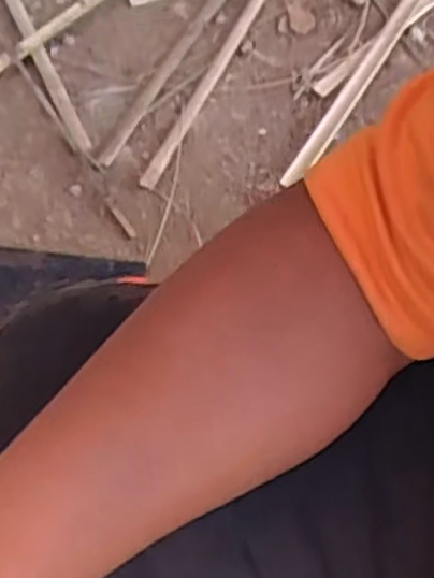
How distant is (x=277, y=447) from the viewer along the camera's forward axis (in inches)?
14.27

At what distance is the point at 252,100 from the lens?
3.396ft

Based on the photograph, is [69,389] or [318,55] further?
[318,55]

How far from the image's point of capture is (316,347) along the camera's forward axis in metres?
0.359

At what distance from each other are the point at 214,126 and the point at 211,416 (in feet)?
2.351

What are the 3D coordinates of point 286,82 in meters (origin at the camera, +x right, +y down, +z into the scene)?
(0.087, -0.261, 1.032)

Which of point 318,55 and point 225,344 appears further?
point 318,55

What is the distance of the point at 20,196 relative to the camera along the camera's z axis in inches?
39.87

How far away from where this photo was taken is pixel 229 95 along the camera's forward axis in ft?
3.392

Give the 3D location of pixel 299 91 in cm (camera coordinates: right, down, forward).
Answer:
(10.3, -24.7, 102.4)

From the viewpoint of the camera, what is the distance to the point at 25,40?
110.4 centimetres

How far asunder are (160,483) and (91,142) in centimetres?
74.5

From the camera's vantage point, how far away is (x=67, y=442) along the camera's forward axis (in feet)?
1.082

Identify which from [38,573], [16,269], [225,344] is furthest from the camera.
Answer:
[16,269]

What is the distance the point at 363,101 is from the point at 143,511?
0.768 m

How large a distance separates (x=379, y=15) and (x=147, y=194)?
39.9 cm

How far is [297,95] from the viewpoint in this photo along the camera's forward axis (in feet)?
3.362

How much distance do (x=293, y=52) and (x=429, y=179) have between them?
2.530 ft

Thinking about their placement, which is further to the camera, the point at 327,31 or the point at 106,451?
the point at 327,31

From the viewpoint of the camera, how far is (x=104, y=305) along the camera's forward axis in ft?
1.448

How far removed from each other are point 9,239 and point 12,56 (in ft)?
0.917

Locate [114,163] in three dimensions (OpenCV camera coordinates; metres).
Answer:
(-0.126, -0.154, 1.003)

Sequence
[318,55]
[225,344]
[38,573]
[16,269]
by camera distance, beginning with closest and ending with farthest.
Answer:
[38,573] < [225,344] < [16,269] < [318,55]
